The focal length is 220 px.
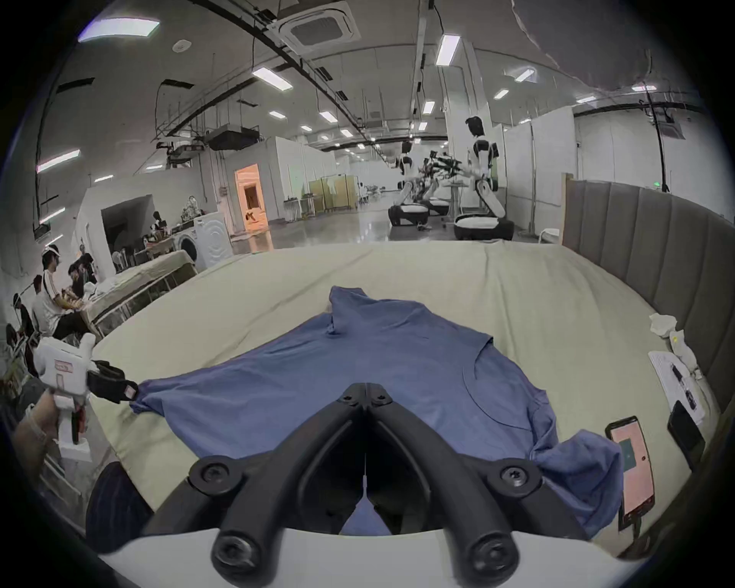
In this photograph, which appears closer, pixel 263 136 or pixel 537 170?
pixel 537 170

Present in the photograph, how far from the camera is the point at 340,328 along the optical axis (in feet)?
1.334

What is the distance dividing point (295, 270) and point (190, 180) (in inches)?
322.22

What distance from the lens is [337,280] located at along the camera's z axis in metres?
0.653

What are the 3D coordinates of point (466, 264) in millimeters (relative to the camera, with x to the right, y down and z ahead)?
(327, -98, 667)

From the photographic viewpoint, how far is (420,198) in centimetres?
448.7

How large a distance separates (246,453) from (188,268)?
2232 millimetres

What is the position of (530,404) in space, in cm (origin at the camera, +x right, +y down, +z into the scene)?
(21.4, 14.5, 21.0)

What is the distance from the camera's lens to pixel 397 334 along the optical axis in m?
0.376

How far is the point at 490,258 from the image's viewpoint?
0.703 m

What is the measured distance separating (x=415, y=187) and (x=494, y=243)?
10.377 ft

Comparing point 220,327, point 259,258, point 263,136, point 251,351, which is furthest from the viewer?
point 263,136

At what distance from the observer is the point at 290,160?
6239 mm

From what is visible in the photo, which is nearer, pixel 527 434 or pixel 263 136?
pixel 527 434

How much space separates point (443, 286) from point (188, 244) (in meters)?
3.017

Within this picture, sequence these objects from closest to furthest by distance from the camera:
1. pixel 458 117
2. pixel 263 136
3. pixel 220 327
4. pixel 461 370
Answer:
1. pixel 461 370
2. pixel 220 327
3. pixel 458 117
4. pixel 263 136

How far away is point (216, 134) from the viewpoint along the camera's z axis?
4079 millimetres

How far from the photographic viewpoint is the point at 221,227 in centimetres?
245.1

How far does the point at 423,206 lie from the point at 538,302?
11.564ft

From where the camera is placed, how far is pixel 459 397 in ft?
0.802

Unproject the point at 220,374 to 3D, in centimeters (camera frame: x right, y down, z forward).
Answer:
(-26.4, 14.3, 31.6)

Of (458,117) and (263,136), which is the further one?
(263,136)

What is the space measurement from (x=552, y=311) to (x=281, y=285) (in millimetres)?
758
